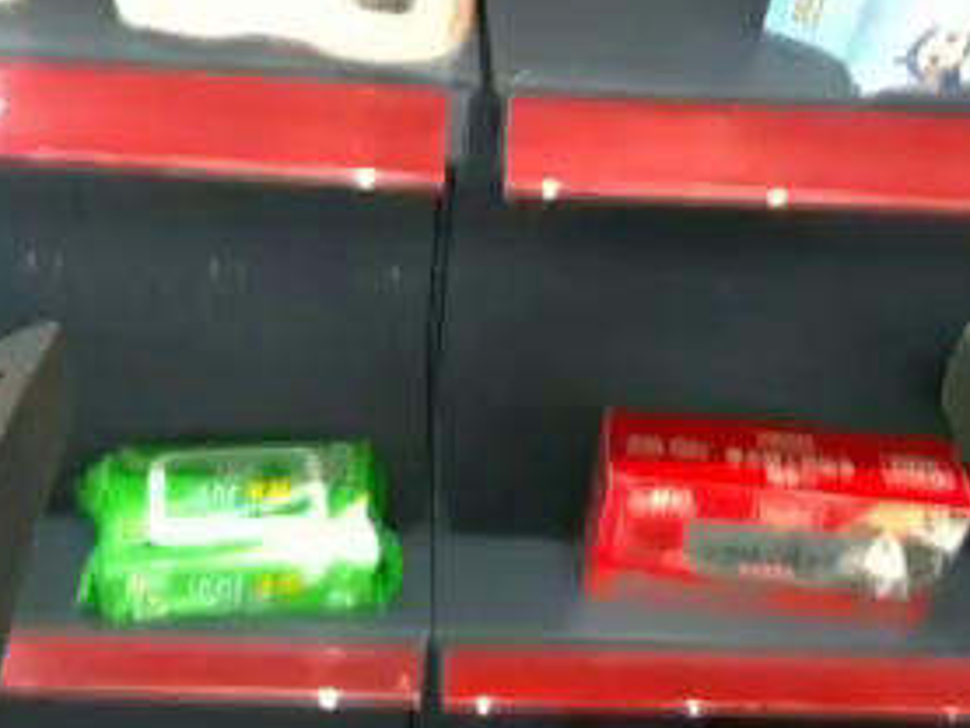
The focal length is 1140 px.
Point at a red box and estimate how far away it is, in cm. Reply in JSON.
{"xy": [807, 519], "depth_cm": 71.6}
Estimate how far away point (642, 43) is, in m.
0.508
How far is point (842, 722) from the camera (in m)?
1.141
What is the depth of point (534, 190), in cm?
48.2
